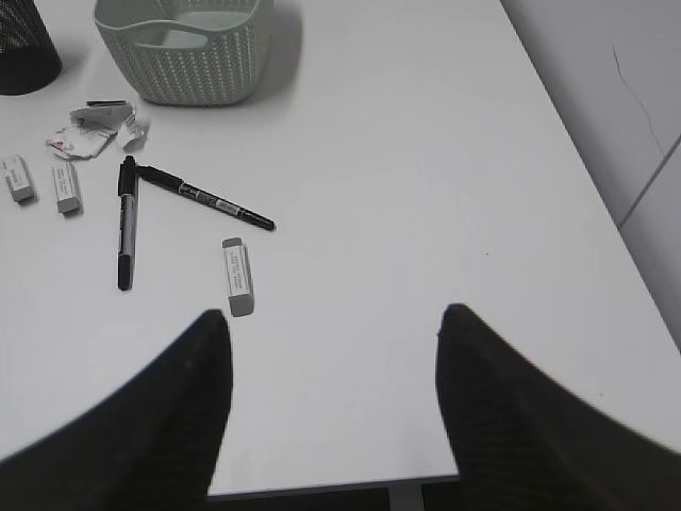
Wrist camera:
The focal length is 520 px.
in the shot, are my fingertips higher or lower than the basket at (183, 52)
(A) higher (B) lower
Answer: (B)
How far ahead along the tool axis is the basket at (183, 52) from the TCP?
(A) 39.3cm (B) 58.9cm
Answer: (A)
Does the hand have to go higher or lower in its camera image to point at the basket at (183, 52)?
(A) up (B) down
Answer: (A)
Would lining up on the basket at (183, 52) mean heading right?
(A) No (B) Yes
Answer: (A)
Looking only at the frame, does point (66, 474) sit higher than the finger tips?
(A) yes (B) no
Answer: (B)
